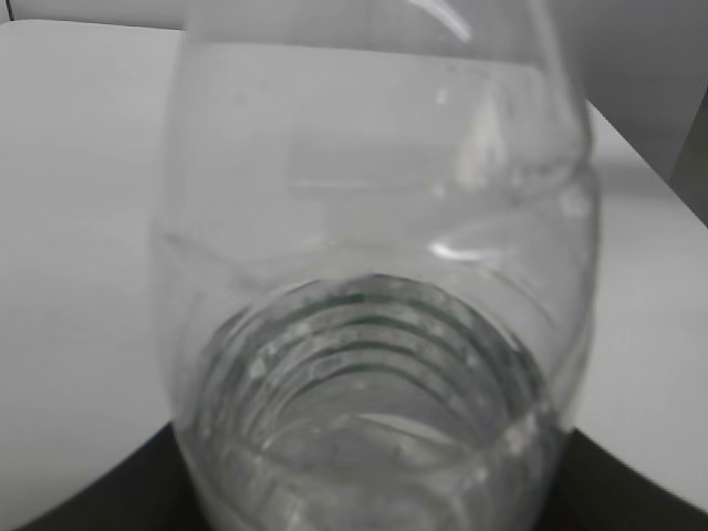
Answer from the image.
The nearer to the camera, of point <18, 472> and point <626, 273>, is point <18, 472>.
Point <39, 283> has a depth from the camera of 8.7 inches.
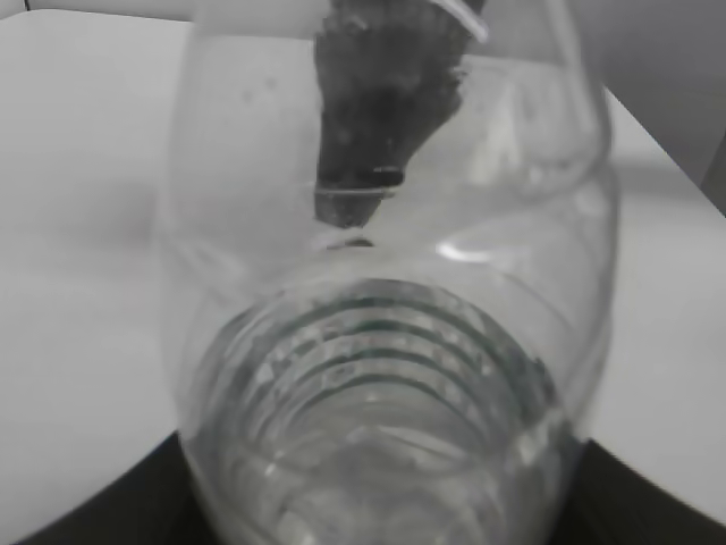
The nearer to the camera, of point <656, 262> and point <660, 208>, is point <656, 262>.
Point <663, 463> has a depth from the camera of 6.8 inches.
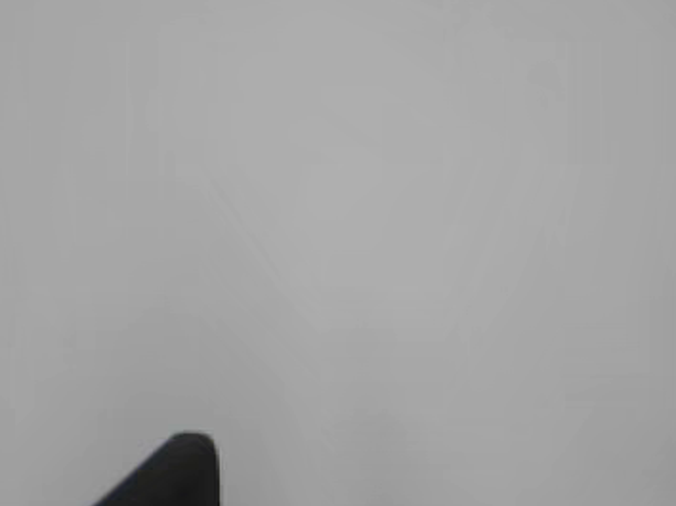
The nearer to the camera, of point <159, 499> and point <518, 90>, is point <159, 499>.
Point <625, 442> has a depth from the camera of 15.2 inches.
